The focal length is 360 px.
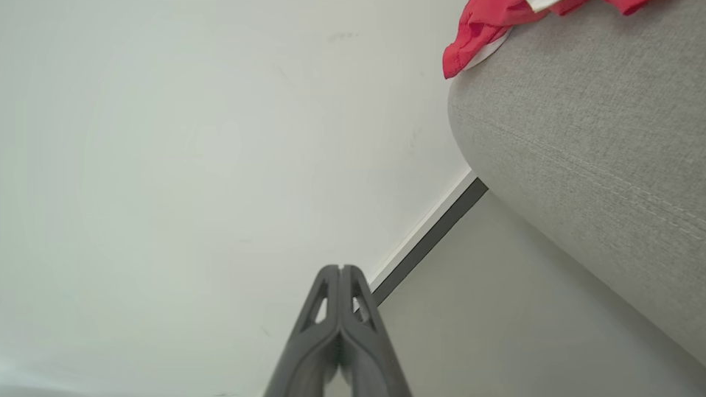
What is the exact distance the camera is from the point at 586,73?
258 millimetres

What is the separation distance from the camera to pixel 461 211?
0.814 metres

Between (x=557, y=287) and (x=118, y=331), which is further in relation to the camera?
(x=118, y=331)

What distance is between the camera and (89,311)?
2.515ft

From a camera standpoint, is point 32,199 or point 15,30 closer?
point 15,30

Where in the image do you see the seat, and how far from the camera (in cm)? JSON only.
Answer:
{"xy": [648, 129], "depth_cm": 20.7}

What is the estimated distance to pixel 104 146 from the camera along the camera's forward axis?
2.115 feet

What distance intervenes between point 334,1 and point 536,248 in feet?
1.742

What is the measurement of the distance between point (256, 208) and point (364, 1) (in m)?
0.415

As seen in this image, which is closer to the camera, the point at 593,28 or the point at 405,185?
the point at 593,28

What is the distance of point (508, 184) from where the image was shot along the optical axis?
35.8 cm

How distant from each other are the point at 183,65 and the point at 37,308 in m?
0.640

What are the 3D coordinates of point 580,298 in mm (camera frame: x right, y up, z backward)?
(335, -146, -515)

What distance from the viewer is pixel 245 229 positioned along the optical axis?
2.468ft

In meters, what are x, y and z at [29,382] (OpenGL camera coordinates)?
(-0.836, -0.467, -0.815)

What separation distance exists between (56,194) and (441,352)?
791 millimetres

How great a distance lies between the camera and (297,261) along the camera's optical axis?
31.67 inches

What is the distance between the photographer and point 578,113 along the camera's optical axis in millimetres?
256
